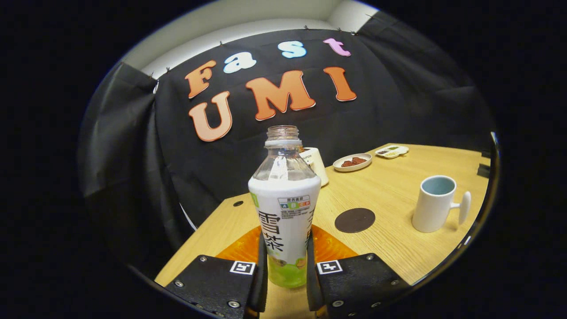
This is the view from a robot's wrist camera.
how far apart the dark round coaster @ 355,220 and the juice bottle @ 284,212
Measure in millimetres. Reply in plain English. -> The direct distance between the dark round coaster @ 355,220 and the juice bottle @ 284,212 works out to 258 millimeters.
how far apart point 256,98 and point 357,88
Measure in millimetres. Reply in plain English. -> The direct distance between point 256,98 and point 357,88 works out to 648 millimeters.
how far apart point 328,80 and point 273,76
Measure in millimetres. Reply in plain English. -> The direct distance between point 328,80 and point 273,76 works out to 325 millimeters.
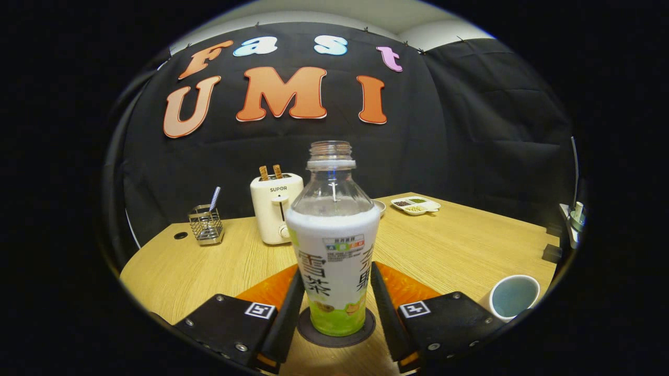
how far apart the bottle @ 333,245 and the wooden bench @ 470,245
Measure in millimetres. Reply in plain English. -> The direct distance between the bottle @ 333,245 and the wooden bench @ 470,245 works out to 364 millimeters.
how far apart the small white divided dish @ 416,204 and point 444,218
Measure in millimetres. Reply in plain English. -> The direct distance between the small white divided dish @ 416,204 and point 444,218 works out to 127 millimeters.
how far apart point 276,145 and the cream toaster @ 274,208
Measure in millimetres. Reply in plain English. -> The direct distance between point 276,145 and the cream toaster @ 274,208 works out to 331 millimeters.
